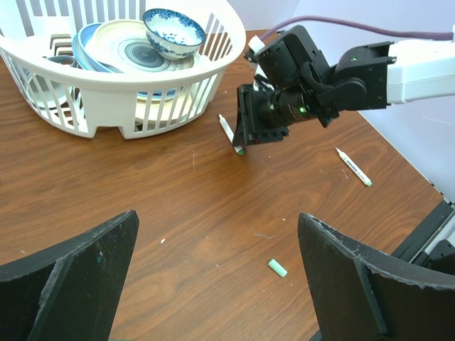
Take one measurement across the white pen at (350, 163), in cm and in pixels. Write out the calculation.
True size ≈ 11.1 cm
Opposite edges: (336, 148), (370, 185)
Size in the image = √((370 − 336)² + (185 − 148)²) = 50 px
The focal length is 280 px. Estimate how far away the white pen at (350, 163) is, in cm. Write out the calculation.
Depth = focal length × true size ÷ size in the image = 280 × 11.1 ÷ 50 = 62.2 cm
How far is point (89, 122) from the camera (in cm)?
41.7
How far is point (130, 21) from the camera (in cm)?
54.3
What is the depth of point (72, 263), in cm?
8.5
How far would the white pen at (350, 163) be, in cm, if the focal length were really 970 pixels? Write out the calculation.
Depth = focal length × true size ÷ size in the image = 970 × 11.1 ÷ 50 = 215.3 cm
